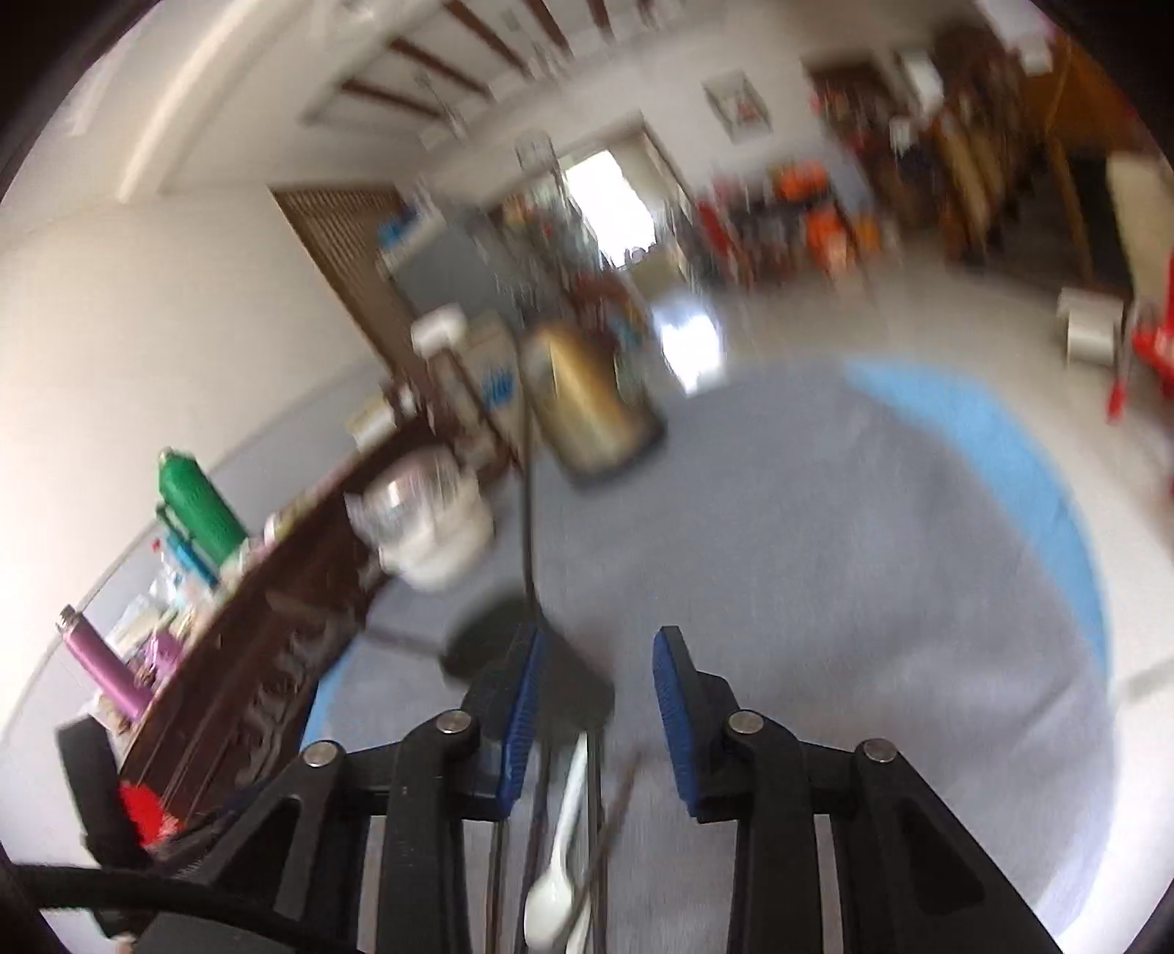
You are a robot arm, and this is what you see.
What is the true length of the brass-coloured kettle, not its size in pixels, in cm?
20.7
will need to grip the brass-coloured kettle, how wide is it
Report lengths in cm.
12.0
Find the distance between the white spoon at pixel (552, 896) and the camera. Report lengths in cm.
19.2
